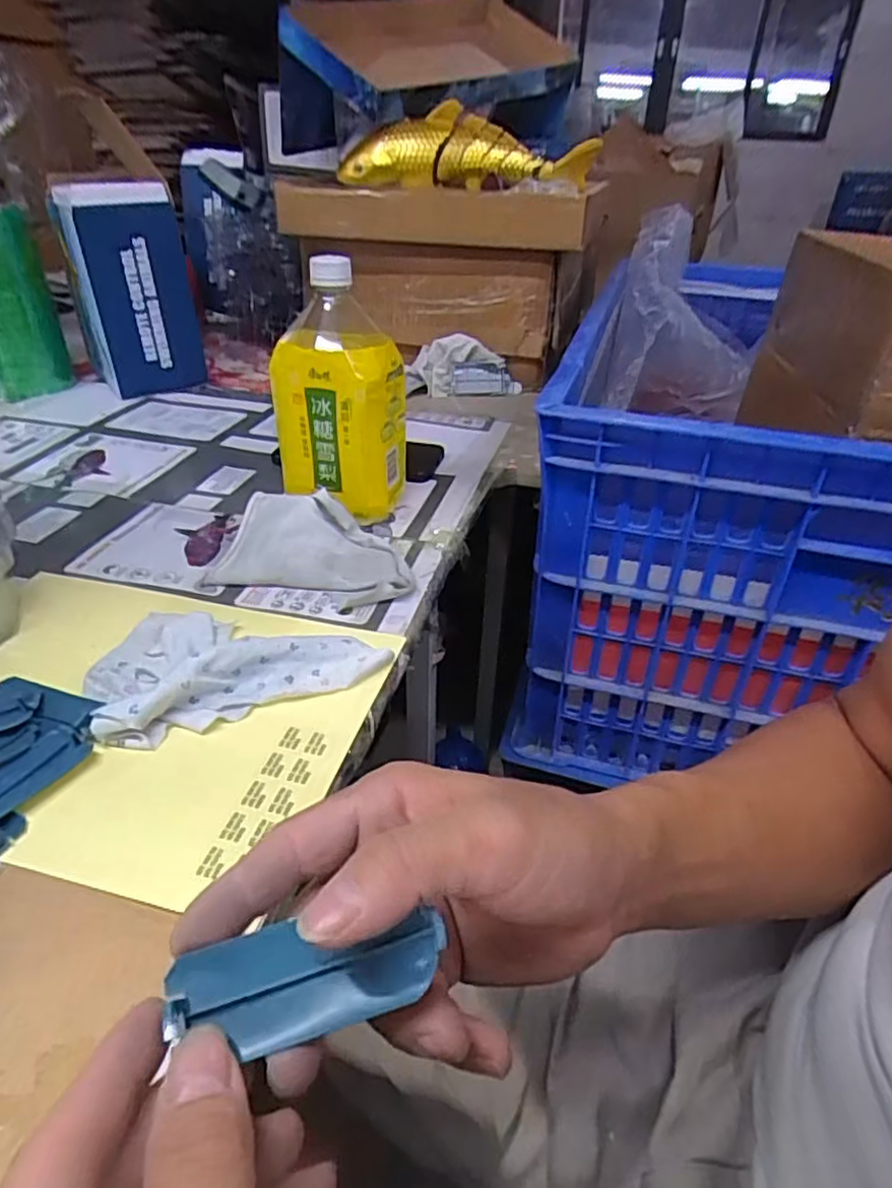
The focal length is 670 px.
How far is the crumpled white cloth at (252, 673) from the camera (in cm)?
41.7
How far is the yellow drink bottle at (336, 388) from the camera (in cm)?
54.8
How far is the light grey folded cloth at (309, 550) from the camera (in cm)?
50.4
